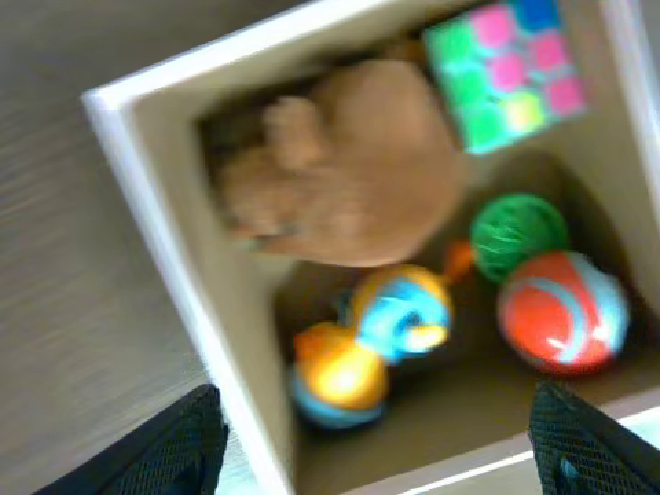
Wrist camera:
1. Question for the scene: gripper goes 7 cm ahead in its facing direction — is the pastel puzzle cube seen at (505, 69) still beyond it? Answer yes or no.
Yes.
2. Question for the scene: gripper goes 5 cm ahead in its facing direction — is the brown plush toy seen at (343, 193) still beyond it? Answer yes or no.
Yes.
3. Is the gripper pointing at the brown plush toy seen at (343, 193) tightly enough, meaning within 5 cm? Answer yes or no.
Yes.
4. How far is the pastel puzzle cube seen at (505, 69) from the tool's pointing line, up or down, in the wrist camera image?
Up by 5.7 cm.
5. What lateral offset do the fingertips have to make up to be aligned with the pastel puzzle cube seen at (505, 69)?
Right by 5.5 cm.
